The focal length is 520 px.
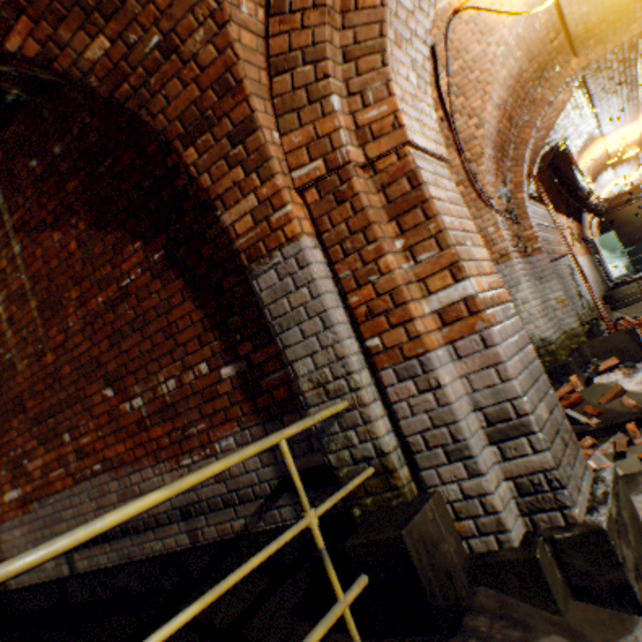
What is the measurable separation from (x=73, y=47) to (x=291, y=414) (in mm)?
2647

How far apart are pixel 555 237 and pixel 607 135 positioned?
3330 mm

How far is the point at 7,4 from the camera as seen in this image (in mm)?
2924

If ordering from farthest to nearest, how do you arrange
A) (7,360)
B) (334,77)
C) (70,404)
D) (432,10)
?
1. (7,360)
2. (70,404)
3. (432,10)
4. (334,77)

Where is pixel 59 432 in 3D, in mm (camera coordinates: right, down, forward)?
(-2409, 1006, 4746)

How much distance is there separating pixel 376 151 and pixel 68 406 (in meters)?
3.56

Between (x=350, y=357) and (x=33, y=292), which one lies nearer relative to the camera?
(x=350, y=357)

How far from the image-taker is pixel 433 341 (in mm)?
2784

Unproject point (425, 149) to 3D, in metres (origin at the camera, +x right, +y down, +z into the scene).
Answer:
(0.61, -1.00, 2.99)

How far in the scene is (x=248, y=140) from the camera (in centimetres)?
296

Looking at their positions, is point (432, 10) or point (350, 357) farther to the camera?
point (432, 10)

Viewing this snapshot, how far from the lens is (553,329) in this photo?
7788 mm

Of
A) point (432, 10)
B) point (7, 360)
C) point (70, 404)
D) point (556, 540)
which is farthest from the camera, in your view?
point (7, 360)

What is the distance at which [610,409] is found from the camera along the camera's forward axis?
6165 millimetres

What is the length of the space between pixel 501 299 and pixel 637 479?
2.04 metres

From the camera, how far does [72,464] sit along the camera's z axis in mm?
4687

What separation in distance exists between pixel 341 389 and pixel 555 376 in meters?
5.35

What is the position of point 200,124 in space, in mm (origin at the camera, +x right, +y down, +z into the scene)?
(-737, -1204, 3073)

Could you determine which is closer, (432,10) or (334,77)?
(334,77)

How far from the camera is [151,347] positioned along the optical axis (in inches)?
157

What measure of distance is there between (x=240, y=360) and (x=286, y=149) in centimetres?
142

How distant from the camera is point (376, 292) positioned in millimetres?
2835

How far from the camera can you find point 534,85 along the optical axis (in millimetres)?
7839
